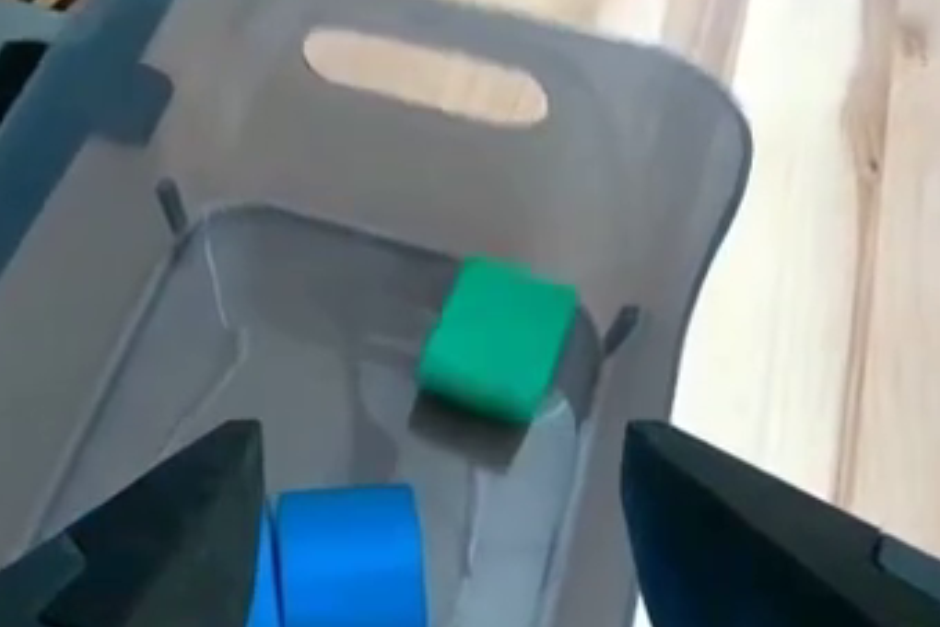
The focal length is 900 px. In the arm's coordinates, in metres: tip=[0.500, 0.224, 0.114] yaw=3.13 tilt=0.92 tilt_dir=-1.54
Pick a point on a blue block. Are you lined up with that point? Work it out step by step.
Blue block: pixel (349, 573)
Where the gripper would land if lowered vertically: (435, 614)
Error right in the picture: about -0.017 m
Error up in the picture: about 0.007 m
Picture right, in the arm's axes = (cos(yaw), sin(yaw)) = (cos(3.13), sin(3.13)) = (-1.000, 0.012)
Picture up, in the arm's axes = (-sin(yaw), cos(yaw)) = (-0.012, -1.000)
Move = error right * picture right + error up * picture up = -0.017 * (-1.000, 0.012) + 0.007 * (-0.012, -1.000) = (0.017, -0.007) m
Target = tip + move = (0.500, 0.224) + (0.017, -0.007) = (0.517, 0.217) m
Distance to move = sqrt(0.017^2 + (-0.007)^2) = 0.018 m
Lined up (within 0.02 m)? 0.018 < 0.02, so yes
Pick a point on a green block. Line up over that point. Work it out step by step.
Green block: pixel (499, 338)
Where the gripper would land if lowered vertically: (435, 614)
Error right in the picture: about 0.017 m
Error up in the picture: about 0.061 m
Picture right, in the arm's axes = (cos(yaw), sin(yaw)) = (cos(3.13), sin(3.13)) = (-1.000, 0.012)
Picture up, in the arm's axes = (-sin(yaw), cos(yaw)) = (-0.012, -1.000)
Move = error right * picture right + error up * picture up = 0.017 * (-1.000, 0.012) + 0.061 * (-0.012, -1.000) = (-0.018, -0.061) m
Target = tip + move = (0.500, 0.224) + (-0.018, -0.061) = (0.482, 0.163) m
Distance to move = sqrt((-0.018)^2 + (-0.061)^2) = 0.064 m
Lined up before the move (within 0.02 m)? 0.064 >= 0.02, so no
